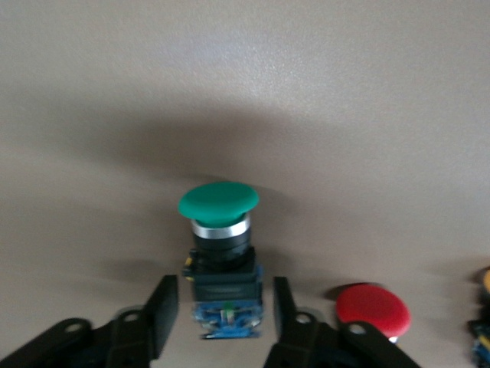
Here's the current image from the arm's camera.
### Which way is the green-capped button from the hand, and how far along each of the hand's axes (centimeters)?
Travel 0.4 cm left, 5.3 cm up and 1.6 cm back.

